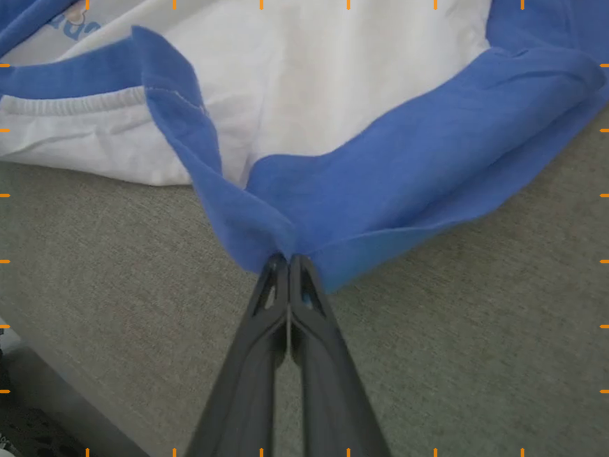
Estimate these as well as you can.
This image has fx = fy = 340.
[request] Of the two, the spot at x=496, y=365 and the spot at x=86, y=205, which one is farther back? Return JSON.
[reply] {"result": "spot at x=86, y=205"}
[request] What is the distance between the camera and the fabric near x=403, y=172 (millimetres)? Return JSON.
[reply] {"result_mm": 136}
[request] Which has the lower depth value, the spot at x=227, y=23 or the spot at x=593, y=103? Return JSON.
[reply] {"result": "spot at x=593, y=103"}
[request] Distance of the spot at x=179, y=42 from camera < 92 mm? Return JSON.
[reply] {"result": false}
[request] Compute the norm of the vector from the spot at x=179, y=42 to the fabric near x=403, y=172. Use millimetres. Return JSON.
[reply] {"result_mm": 144}
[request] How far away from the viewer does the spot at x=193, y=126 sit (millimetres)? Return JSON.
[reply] {"result_mm": 131}
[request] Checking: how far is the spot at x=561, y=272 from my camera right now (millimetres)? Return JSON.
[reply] {"result_mm": 136}
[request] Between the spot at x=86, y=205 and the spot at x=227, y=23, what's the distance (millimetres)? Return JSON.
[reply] {"result_mm": 122}
